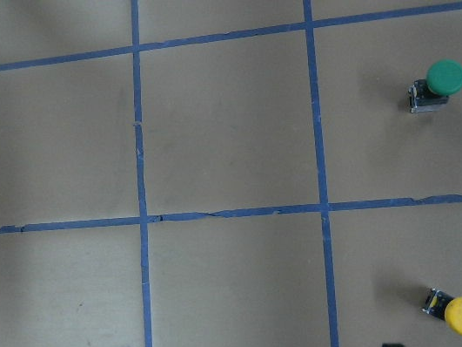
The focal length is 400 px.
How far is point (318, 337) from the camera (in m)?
0.500
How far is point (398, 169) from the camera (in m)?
0.497
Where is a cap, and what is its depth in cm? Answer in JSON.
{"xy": [446, 76], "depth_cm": 42.0}
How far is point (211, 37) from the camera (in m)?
0.546
